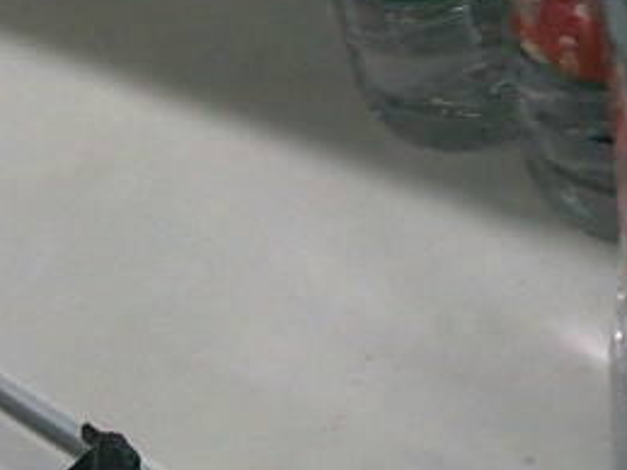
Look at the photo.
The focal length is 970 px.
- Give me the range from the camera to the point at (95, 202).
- around 32.3 cm
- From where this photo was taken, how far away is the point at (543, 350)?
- around 24.4 cm
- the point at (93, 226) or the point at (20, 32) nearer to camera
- the point at (93, 226)
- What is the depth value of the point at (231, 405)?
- around 26.0 cm
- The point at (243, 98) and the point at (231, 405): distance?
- around 11.9 cm
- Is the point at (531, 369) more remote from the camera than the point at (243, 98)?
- no
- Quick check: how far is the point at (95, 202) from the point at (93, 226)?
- around 1.0 cm
